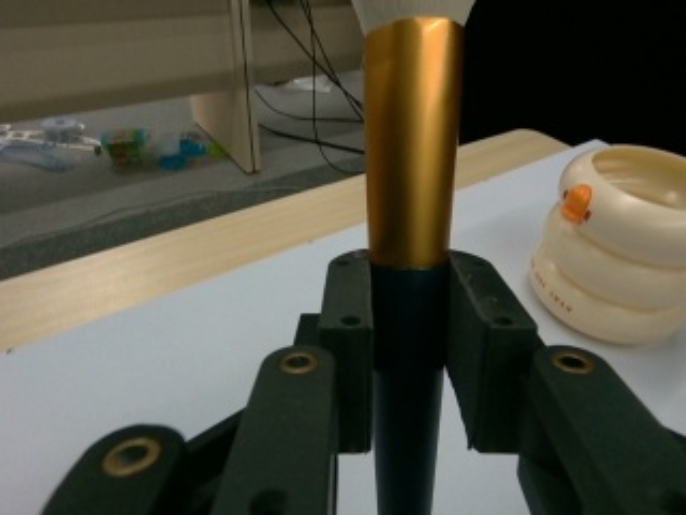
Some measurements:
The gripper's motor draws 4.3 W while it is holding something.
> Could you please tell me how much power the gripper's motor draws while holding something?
4.3 W
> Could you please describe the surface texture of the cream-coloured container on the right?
It has smooth, rounded bands stacked one above another.
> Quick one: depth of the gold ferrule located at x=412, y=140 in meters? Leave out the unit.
0.080
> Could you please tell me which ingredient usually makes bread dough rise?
Yeast
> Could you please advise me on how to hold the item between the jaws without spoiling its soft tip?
Grip it by the handle
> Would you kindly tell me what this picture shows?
A black gripper holds a brush with a dark handle and a gold ferrule above a white-topped table, with a cream container to the right and cables and clutter on the floor behind.
